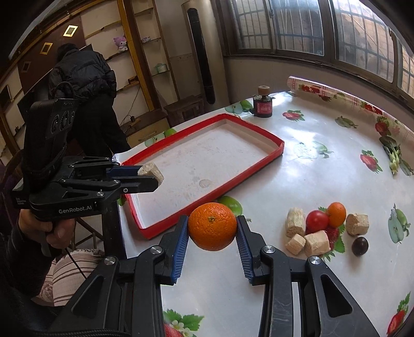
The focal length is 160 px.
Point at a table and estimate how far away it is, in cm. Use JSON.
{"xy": [323, 181], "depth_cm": 23.5}
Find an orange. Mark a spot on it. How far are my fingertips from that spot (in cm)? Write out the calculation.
Where the fingertips would meet: at (212, 222), depth ~ 12.9 cm
Orange: at (212, 226), depth ~ 10.2 cm
Ahead = object depth - fingertip depth = 10.2 - 12.9 = -2.7 cm
Right of the fingertips ~ 0.0 cm
Down from the fingertips ~ -0.5 cm
Distance = sqrt(ahead**2 + right**2 + down**2) = sqrt((-2.7)**2 + 0.0**2 + (-0.5)**2) = 2.7 cm
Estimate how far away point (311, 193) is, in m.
0.226
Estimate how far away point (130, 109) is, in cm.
178.9
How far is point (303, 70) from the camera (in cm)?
99.9
